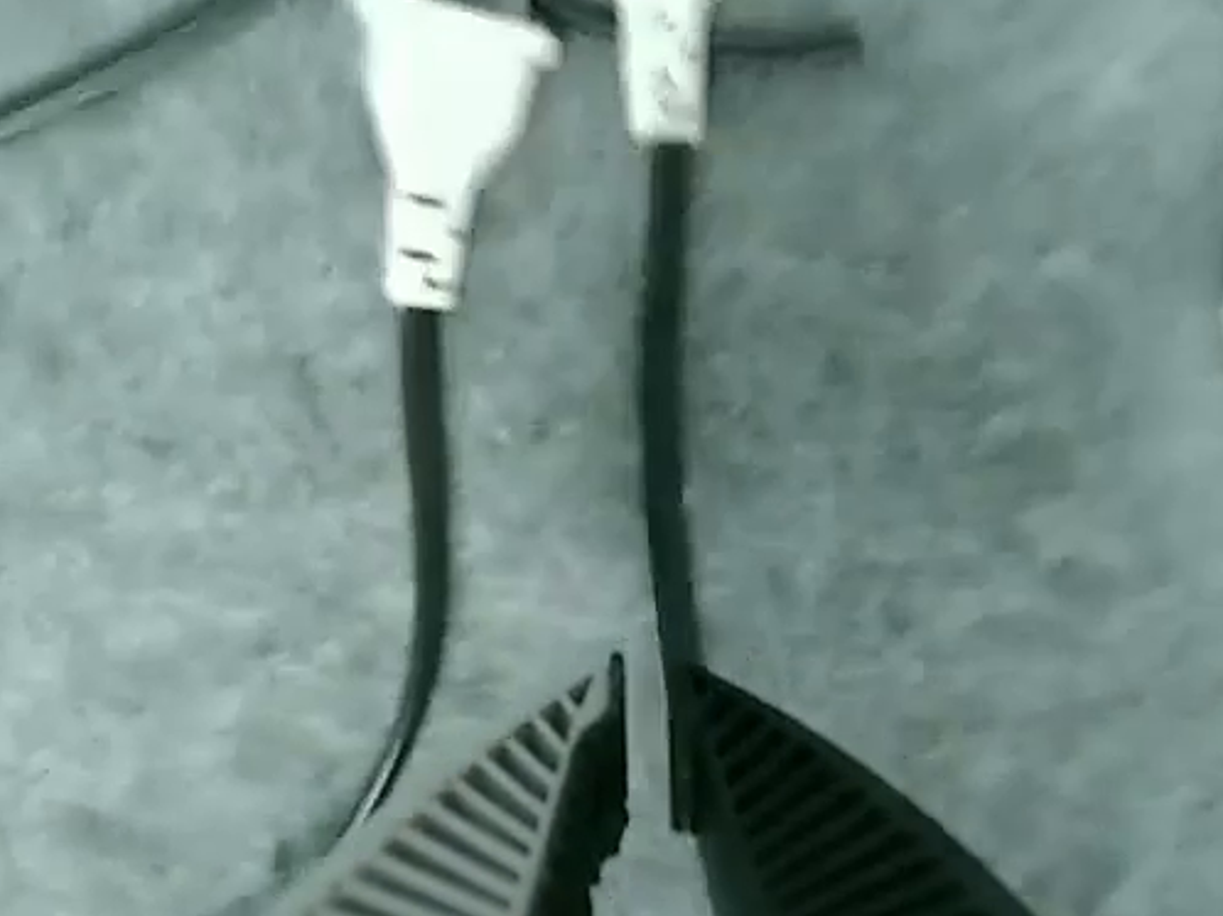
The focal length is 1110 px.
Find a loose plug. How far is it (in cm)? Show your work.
Pixel: (445, 126)
Endpoints: (384, 291), (458, 4)
Apparent size = √((458 − 384)² + (291 − 4)²) = 296 px
Actual size ≈ 3.2 cm
Distance = focal length × actual size / apparent size = 1110 × 3.2 / 296 = 12.0 cm
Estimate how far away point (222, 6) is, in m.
0.126
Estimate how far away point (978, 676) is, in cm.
13.7
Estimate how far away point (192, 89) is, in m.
0.127
